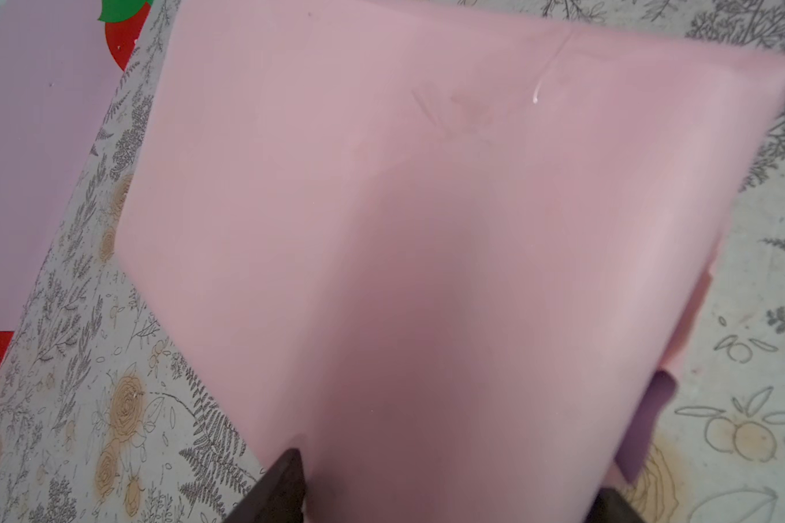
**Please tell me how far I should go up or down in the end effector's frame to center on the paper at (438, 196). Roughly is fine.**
Shift 6cm up.

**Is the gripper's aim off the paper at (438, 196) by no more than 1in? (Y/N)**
N.

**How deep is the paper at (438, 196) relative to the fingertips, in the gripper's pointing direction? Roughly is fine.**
I'd say 2cm.

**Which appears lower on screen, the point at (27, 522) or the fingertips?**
In the 2D image, the point at (27, 522) appears lower than the fingertips.

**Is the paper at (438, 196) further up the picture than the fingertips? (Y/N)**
Y.

